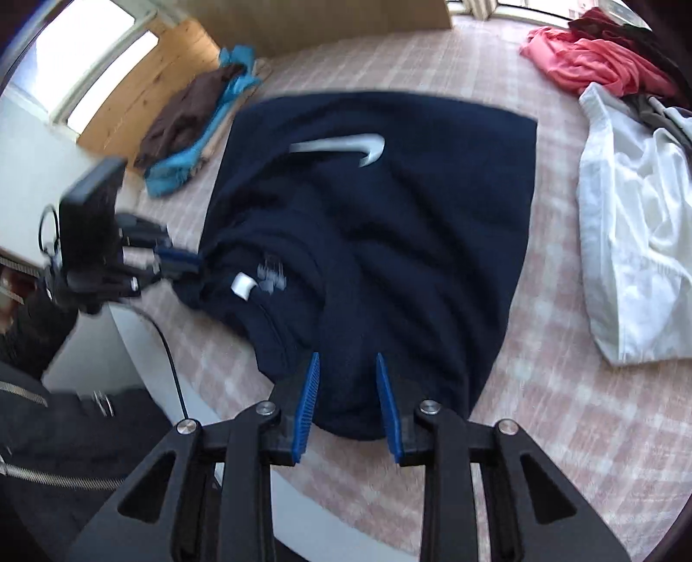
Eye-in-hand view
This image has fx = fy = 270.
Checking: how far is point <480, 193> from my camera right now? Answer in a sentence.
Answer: The camera is separated from point <480, 193> by 14.4 centimetres.
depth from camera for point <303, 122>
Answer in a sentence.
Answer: The distance between the camera and point <303, 122> comes out to 20.6 centimetres.
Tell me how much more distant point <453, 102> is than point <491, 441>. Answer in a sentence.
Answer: Behind point <491, 441>, at a greater camera distance, sits point <453, 102>, by 9.3 centimetres.
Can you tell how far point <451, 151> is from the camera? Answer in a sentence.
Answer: The range from the camera to point <451, 151> is 15.7 centimetres.
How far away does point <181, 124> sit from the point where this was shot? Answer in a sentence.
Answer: The range from the camera to point <181, 124> is 31.2 centimetres.
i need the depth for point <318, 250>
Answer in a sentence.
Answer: The z-distance from the camera to point <318, 250> is 17.6 centimetres.
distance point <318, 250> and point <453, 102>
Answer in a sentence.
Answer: Going straight from point <318, 250> to point <453, 102> covers 15.9 centimetres.
